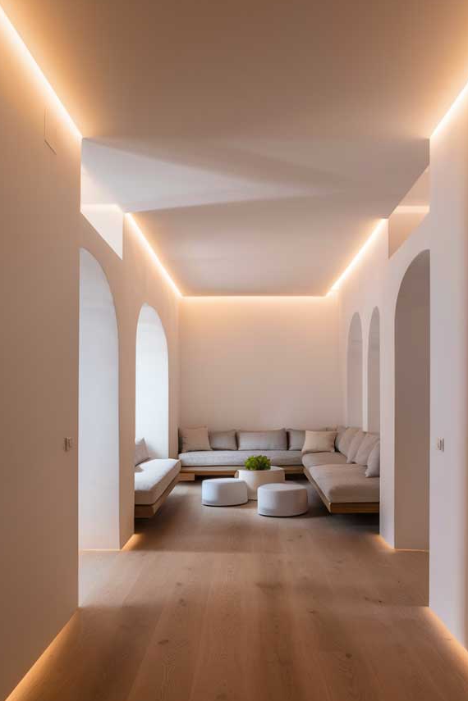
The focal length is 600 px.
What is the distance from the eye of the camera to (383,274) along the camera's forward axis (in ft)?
18.2

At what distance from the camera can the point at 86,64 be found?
2973 millimetres

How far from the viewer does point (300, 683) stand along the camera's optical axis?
2.59 m

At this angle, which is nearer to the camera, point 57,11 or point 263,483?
point 57,11

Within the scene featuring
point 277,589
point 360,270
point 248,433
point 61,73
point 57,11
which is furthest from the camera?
point 248,433

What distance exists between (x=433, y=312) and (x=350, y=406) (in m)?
5.15

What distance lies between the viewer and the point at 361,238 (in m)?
6.15

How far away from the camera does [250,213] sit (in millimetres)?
5232

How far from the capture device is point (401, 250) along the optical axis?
15.7 feet

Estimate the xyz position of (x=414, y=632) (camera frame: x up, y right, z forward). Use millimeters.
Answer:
(-1546, 987, 3147)

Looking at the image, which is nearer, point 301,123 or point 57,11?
point 57,11

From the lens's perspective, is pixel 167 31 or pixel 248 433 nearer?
pixel 167 31

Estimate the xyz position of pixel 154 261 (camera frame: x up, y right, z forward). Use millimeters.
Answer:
(1011, -901, 7000)

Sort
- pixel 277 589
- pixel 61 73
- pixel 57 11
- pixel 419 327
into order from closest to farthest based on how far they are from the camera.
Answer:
pixel 57 11 → pixel 61 73 → pixel 277 589 → pixel 419 327

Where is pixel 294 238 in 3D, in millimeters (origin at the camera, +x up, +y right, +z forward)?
(1113, 607, 6083)

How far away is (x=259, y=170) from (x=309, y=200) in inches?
31.2

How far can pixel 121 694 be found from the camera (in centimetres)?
252

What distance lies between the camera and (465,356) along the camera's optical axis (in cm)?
300

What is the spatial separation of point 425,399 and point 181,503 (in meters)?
3.43

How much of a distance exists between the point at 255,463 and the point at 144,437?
1792 mm

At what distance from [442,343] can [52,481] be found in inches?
89.4

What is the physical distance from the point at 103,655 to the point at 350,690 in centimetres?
124

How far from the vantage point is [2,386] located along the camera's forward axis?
8.11ft
